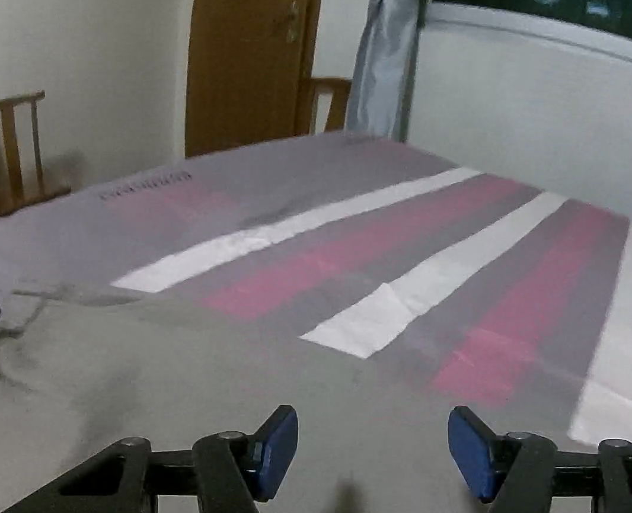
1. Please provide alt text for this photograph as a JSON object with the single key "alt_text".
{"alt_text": "Two black and blue gripper fingers in front of a surface covered with grey, pink and white striped fabric, with a brown door and a grey curtain in the background."}
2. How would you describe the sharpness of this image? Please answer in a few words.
Somewhat soft and slightly blurred
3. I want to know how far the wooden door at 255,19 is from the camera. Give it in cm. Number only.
163
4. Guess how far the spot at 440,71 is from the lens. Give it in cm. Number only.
131
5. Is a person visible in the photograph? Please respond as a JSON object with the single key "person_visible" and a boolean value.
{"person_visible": false}
